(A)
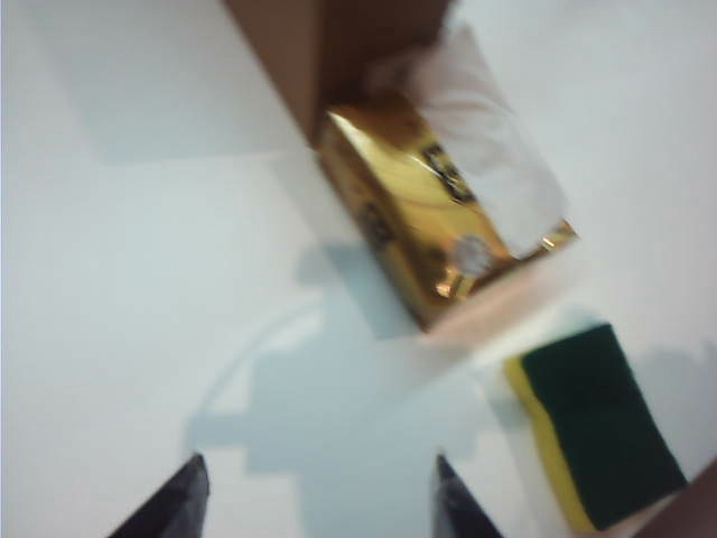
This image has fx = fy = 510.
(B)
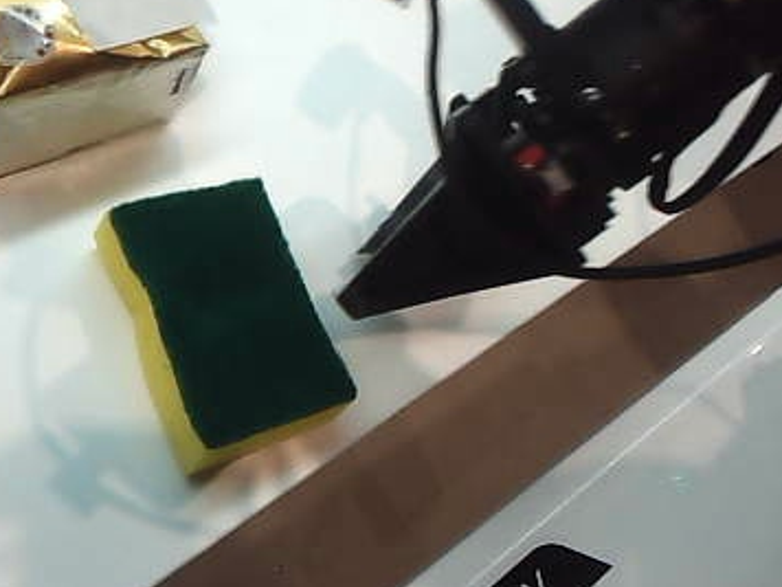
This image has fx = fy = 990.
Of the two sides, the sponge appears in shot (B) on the left.
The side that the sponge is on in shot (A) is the right.
